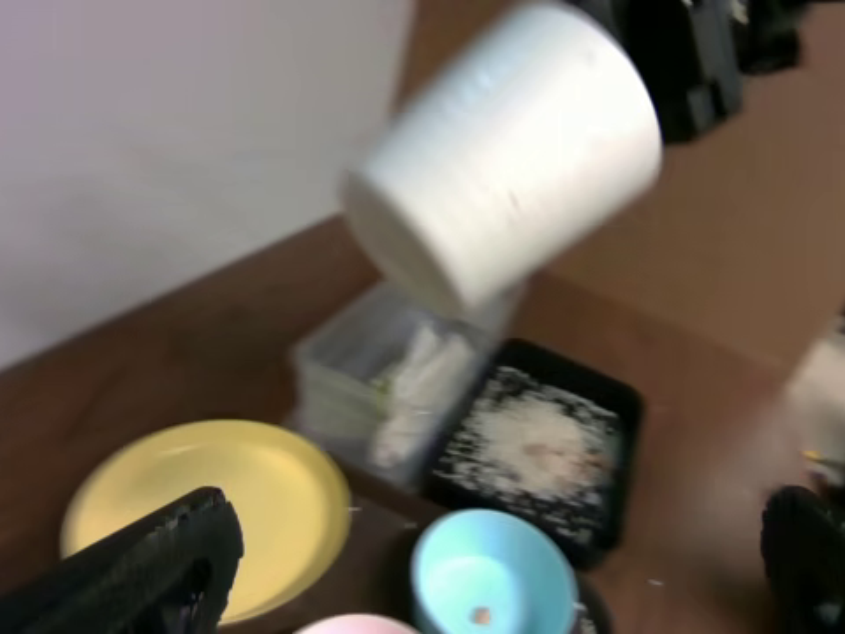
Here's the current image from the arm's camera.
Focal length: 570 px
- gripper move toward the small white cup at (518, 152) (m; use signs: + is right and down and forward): (0.008, -0.042, 0.098)
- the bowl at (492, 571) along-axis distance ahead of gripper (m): 0.258
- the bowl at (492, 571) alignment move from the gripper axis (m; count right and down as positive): (-0.002, 0.321)
